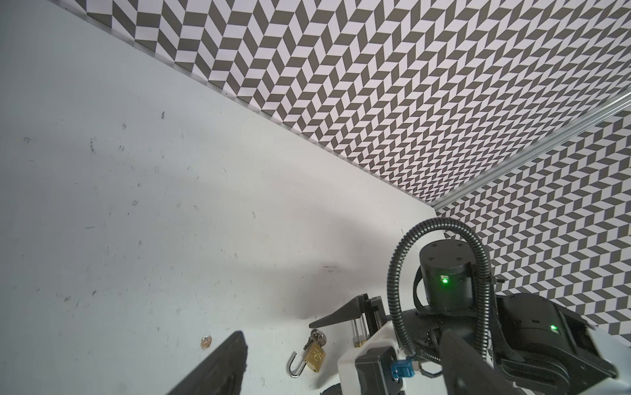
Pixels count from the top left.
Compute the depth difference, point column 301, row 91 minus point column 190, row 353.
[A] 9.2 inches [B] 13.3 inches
[A]

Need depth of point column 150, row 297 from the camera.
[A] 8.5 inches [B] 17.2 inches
[A]

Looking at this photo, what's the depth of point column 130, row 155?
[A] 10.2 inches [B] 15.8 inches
[A]

